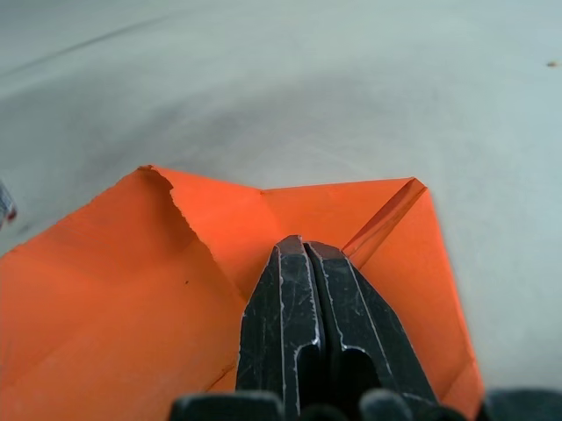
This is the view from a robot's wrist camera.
Operator: In the actual world, the surface at <384, 125> is how far from the surface at <527, 362>? I need it in cm.
Robot: 9.4
Operator: In the actual world, the surface at <551, 197> is how far from the surface at <154, 373>? I need it in cm.
Robot: 13.1
Operator: In the actual world, the surface at <179, 131> is how far from the surface at <527, 288>? I need it in cm.
Robot: 14.0
Operator: Give me the range from the camera to the surface at <179, 131>. I need it in cm.
Robot: 15.3
Operator: Next: the surface at <317, 166> or the surface at <527, 288>, which is closer to the camera?
Robot: surface at <527, 288>
Operator: What margin of depth does the surface at <384, 125> have over the surface at <154, 373>? I need it in cm.
Robot: 4.4
